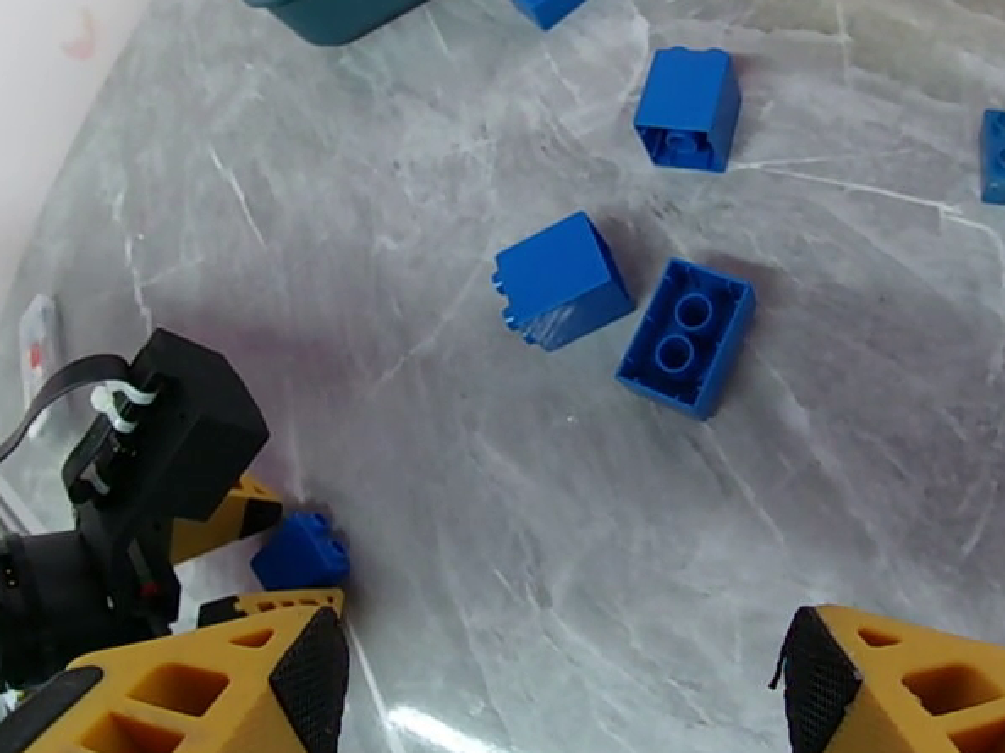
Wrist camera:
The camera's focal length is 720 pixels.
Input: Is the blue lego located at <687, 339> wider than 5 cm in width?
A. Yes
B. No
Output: B
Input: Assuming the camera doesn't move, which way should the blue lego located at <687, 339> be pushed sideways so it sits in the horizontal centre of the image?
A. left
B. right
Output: A
